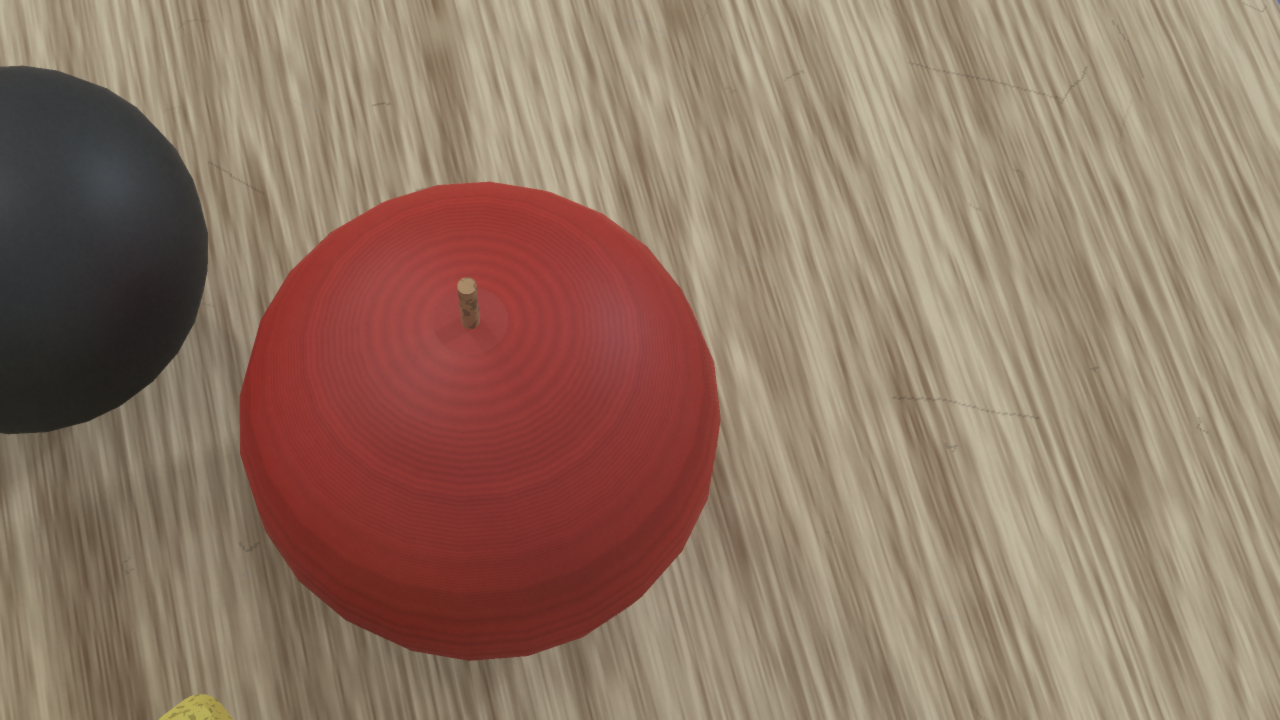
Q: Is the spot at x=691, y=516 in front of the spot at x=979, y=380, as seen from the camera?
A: Yep
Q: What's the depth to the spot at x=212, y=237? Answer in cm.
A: 37.4
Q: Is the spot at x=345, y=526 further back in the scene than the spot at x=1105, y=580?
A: Nope
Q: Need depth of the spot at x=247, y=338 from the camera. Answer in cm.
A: 36.6
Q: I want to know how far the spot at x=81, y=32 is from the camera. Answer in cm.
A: 39.1
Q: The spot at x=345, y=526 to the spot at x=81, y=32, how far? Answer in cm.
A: 13.8
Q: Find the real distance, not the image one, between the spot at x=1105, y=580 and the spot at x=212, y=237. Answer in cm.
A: 15.9
